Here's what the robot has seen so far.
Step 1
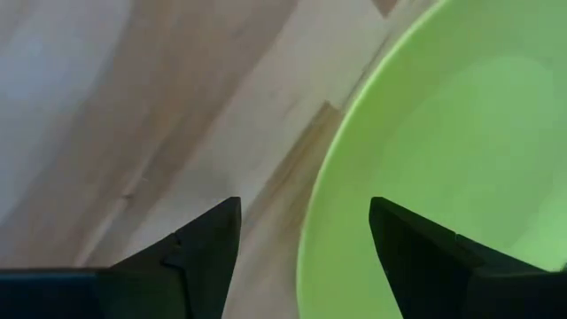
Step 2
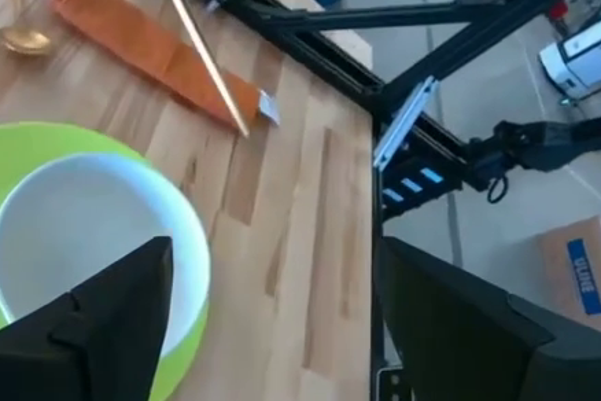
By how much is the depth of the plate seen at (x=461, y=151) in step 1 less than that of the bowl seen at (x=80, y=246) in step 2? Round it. 20 centimetres
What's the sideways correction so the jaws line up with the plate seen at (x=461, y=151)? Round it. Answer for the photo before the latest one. right: 7 centimetres
